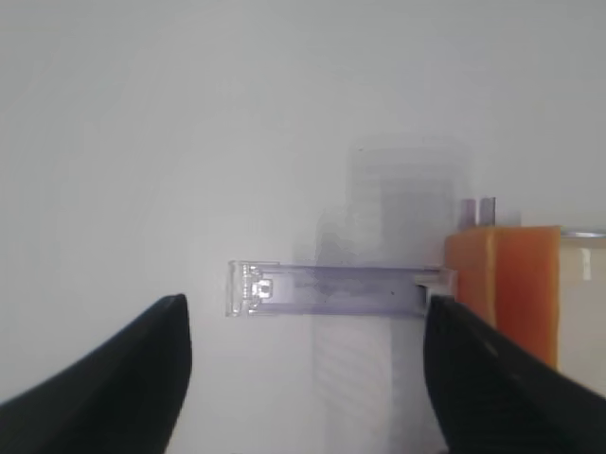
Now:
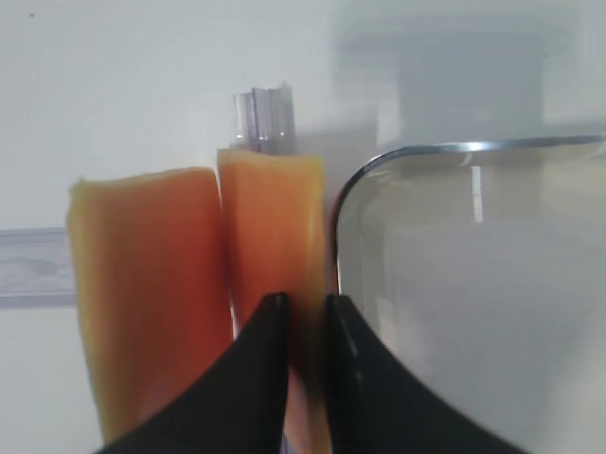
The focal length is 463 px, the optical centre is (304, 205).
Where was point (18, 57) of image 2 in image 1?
[338, 168]
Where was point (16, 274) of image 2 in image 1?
[309, 293]
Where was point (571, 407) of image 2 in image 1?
out of view
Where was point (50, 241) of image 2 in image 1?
[336, 273]
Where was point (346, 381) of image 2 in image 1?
on the gripper
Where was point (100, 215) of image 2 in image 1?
[493, 240]
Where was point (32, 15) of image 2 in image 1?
[351, 148]
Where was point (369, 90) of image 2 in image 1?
[534, 203]
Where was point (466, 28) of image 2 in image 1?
[584, 178]
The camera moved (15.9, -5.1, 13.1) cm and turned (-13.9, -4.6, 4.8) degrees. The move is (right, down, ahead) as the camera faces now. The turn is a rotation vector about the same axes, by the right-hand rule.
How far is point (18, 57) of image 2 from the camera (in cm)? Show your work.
Match in image 1: (338, 168)
Lens distortion: small
Without the rotation = (338, 168) rotated by (13.9, 4.6, -4.8) degrees = (370, 45)
Parallax in x = 370 - 18 = 352 px
Pixels from centre = 370 - 304 = 66 px
Depth = (focal length * move right - pixels from centre * move ahead) / parallax = (463 * 15.9 - 66 * 13.1) / 352 = (7361.7 - 864.6) / 352 = 6497.1 / 352 = 18.5 cm
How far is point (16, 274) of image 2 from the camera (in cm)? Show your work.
Match in image 1: (309, 293)
Lens distortion: small
Without the rotation = (309, 293) rotated by (13.9, 4.6, -4.8) degrees = (349, 178)
Parallax in x = 349 - 16 = 333 px
Pixels from centre = 349 - 304 = 45 px
Depth = (focal length * move right - pixels from centre * move ahead) / parallax = (463 * 15.9 - 45 * 13.1) / 333 = (7361.7 - 589.5) / 333 = 6772.2 / 333 = 20.3 cm
